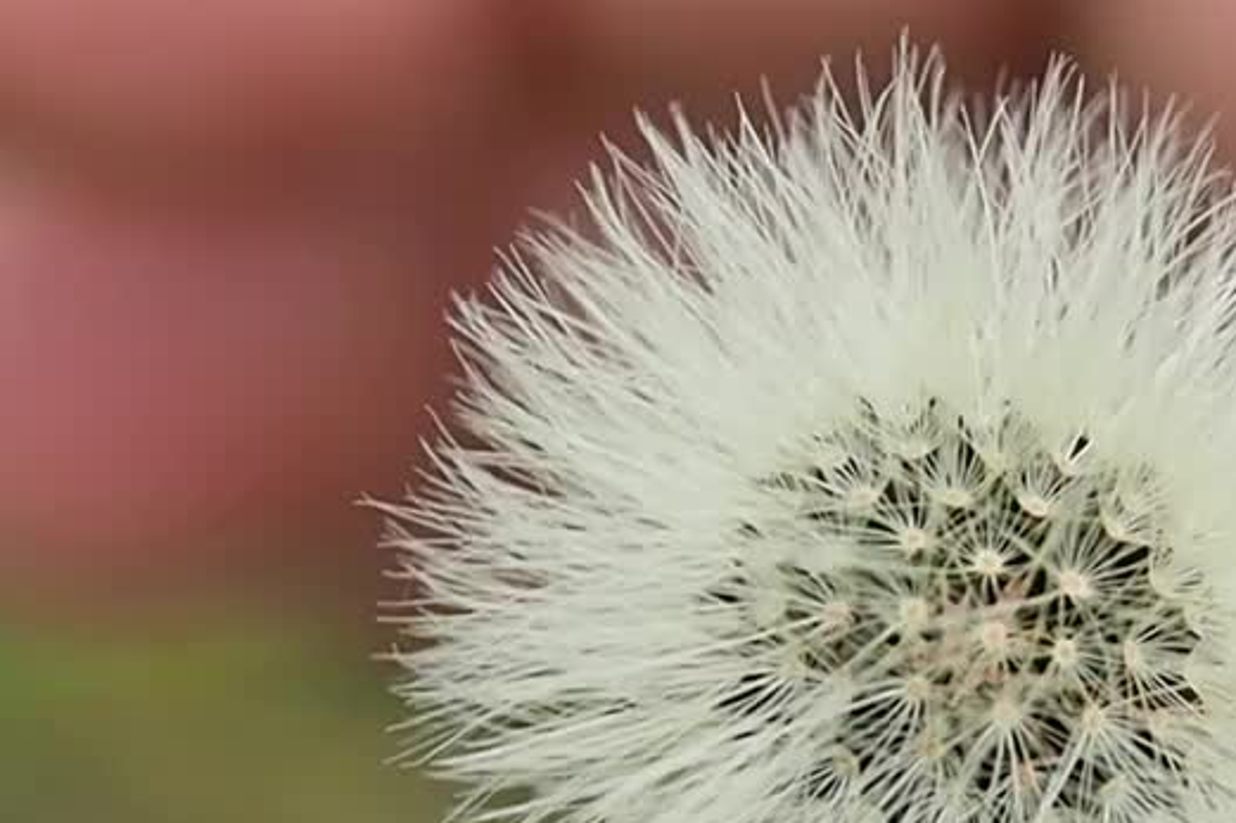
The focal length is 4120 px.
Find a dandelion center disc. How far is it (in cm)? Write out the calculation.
Pixel: (971, 634)
Endpoints: (765, 487), (1184, 762)
Span in pixels = √((1184 - 765)² + (762 - 487)²) = 501 px
Actual span ≈ 1.3 cm
Depth = focal length × actual span / span in pixels = 4120 × 1.3 / 501 = 10.7 cm
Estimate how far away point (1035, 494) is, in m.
0.103
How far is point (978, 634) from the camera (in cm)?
10.2
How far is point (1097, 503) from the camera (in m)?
0.104
